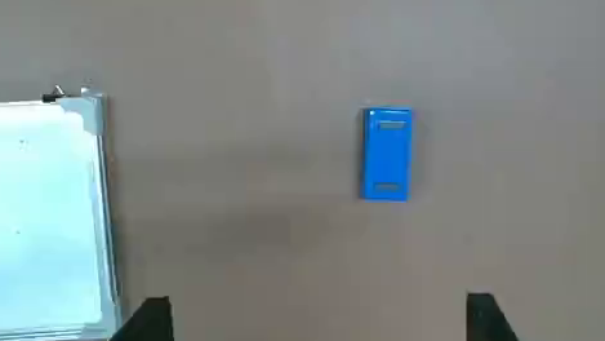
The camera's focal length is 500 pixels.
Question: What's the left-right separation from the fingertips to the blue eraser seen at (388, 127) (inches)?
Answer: 2.0 inches to the right, roughly.

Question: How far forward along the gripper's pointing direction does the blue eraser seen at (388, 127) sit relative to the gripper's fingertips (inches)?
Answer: 16.7 inches along the approach axis.

